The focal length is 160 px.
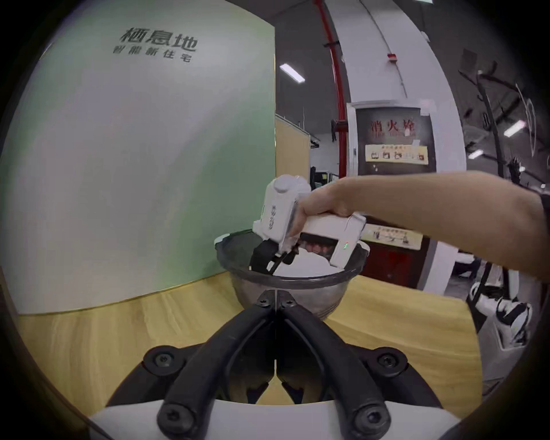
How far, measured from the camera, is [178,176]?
393 millimetres

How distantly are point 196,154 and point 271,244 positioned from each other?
35.1 centimetres

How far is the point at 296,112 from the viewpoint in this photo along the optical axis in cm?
488.1

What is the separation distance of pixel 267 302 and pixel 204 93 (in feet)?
1.971

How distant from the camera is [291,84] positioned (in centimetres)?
408.2

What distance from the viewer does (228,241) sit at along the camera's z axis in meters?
0.427

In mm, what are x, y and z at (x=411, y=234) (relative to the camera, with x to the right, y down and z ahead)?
(887, 90, 824)

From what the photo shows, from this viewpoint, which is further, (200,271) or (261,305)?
(200,271)

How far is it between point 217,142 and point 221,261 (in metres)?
0.379

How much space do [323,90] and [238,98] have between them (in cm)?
524.9

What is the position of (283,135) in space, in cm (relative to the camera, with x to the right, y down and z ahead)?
(3.8, -41.8, 73.3)

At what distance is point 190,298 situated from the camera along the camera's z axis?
1.207 feet

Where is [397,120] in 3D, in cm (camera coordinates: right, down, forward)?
(82.3, -67.7, 75.5)

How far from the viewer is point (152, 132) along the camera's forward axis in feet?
1.026

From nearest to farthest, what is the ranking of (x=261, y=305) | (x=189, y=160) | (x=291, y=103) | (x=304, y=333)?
(x=304, y=333) → (x=261, y=305) → (x=189, y=160) → (x=291, y=103)

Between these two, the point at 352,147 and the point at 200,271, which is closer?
the point at 200,271

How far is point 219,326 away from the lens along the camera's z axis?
11.34 inches

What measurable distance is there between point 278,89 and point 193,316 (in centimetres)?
607.6

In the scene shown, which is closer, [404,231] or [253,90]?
[253,90]

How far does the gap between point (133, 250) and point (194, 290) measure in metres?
0.206

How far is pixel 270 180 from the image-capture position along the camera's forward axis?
658 millimetres

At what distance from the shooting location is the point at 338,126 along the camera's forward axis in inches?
50.20

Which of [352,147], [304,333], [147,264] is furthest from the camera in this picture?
[352,147]
